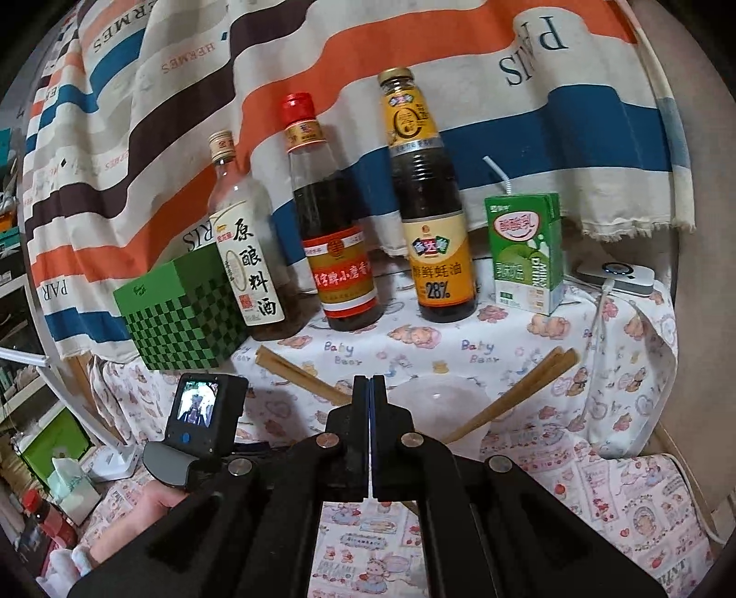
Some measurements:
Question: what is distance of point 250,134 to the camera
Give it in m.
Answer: 0.256 meters.

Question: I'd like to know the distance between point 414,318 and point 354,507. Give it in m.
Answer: 0.208 meters.

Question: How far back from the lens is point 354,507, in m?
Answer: 0.238 meters.

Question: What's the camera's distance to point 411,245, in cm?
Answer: 24.6 centimeters.

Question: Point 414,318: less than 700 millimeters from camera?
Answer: Yes.

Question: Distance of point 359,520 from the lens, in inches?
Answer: 8.7 inches.

